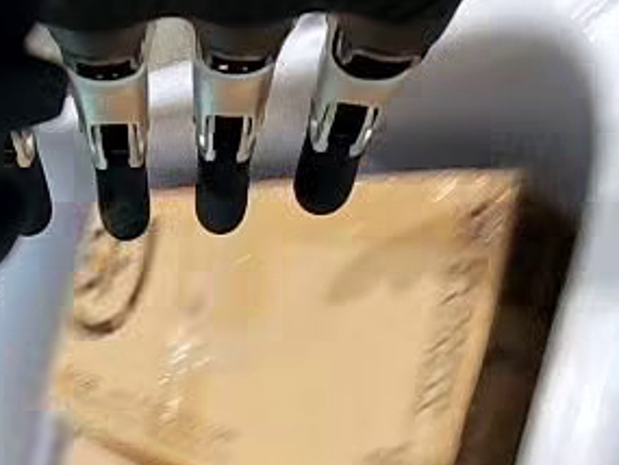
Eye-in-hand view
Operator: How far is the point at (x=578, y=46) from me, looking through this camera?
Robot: Roughly 7.3 inches
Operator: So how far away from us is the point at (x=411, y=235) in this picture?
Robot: Roughly 8.6 inches
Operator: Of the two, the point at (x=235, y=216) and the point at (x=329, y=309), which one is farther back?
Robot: The point at (x=329, y=309)
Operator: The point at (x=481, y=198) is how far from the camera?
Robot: Roughly 8.2 inches
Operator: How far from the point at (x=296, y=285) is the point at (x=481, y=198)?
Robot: Roughly 2.6 inches
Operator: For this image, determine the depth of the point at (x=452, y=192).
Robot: Roughly 8.4 inches
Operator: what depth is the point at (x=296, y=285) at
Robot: Roughly 9.4 inches
